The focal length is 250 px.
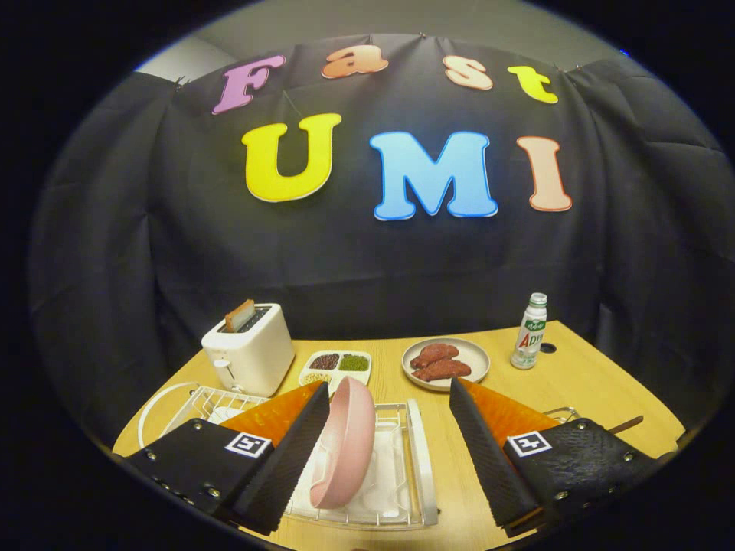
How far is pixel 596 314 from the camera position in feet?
2.26

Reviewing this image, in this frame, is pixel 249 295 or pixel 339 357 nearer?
pixel 339 357

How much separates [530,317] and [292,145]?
80.3 centimetres

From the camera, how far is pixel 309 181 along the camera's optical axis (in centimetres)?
65.5

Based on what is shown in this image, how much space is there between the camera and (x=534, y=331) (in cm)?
40.7

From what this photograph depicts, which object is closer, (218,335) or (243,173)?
(218,335)

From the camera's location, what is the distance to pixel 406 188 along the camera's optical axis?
0.65 meters

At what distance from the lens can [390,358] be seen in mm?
573

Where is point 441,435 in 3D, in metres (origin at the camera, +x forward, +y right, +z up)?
(0.308, 0.110, -0.293)

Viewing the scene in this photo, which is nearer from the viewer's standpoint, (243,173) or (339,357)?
(339,357)

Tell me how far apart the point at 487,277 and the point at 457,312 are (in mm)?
153

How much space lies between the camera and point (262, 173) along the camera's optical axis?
649 millimetres

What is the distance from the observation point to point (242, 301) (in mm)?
723

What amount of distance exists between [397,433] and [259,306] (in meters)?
0.44

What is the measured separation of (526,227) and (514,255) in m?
0.11

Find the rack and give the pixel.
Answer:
(402, 490)

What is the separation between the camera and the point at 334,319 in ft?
2.40

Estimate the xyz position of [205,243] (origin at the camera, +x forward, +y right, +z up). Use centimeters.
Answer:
(68.4, -52.6, 12.2)

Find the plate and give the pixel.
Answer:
[344,444]
